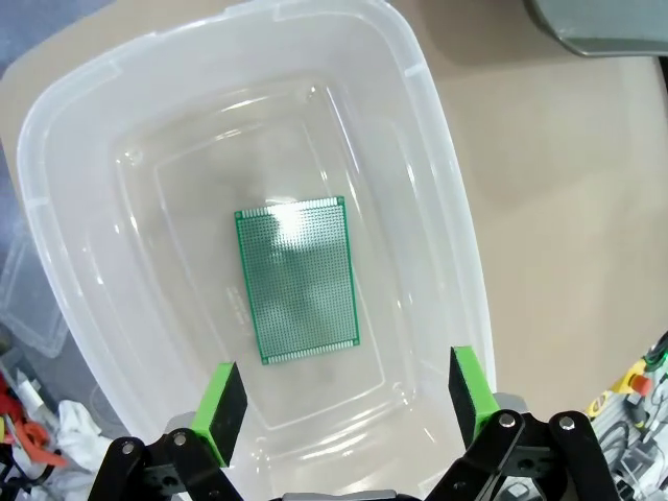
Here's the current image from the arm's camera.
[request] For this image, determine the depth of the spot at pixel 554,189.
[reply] approximately 32.6 cm
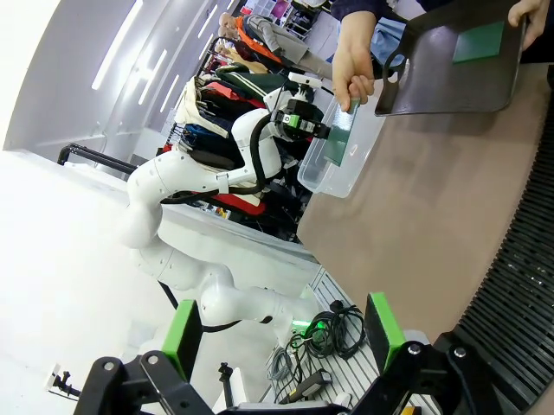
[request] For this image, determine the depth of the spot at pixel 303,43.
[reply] approximately 298.4 cm
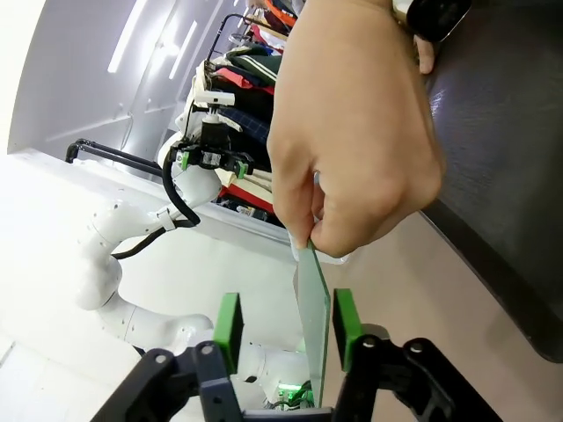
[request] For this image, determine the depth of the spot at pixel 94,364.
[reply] approximately 218.4 cm
